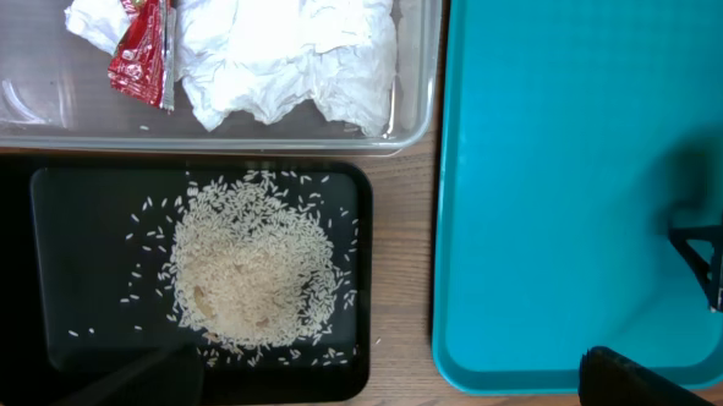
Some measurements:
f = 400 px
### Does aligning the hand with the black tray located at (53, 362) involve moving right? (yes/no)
No

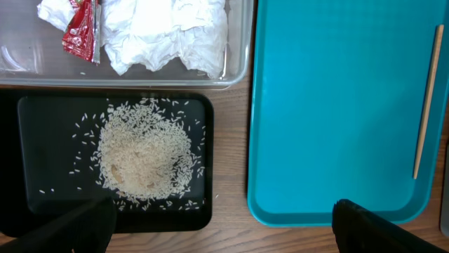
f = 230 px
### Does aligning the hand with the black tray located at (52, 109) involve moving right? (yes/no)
No

